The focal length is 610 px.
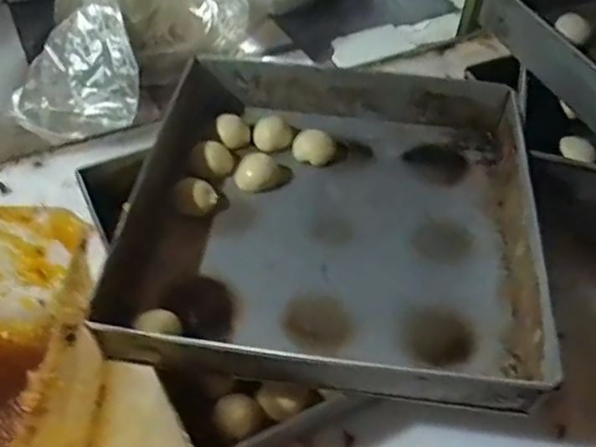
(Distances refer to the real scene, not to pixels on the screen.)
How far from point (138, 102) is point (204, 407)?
184.4 cm

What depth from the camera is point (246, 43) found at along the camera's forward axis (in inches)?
101.29

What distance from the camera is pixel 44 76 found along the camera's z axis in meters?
2.047

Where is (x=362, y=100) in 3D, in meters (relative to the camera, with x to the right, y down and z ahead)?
(0.083, -0.159, 0.782)

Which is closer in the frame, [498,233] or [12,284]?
[12,284]

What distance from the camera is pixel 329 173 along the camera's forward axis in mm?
751

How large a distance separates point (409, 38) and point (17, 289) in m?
2.439

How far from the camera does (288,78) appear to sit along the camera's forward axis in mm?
783

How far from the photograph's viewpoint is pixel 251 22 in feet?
9.084

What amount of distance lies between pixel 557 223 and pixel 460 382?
31.5cm

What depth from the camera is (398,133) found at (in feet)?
2.615

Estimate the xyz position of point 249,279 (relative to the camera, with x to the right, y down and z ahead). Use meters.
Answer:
(-0.051, 0.059, 0.644)

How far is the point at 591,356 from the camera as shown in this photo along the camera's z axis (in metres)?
0.690

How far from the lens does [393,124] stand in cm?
79.9

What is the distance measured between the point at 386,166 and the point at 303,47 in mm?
2040

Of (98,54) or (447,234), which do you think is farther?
(98,54)

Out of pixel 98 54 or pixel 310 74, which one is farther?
pixel 98 54

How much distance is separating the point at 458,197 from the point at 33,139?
5.409 feet

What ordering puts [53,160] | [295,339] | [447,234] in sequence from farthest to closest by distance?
[53,160] > [447,234] > [295,339]

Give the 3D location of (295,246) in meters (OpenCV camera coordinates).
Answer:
(-0.002, 0.025, 0.669)

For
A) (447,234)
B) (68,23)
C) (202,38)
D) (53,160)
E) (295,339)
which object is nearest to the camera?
(295,339)

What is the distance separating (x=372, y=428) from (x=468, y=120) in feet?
1.373

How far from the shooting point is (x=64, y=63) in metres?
2.081
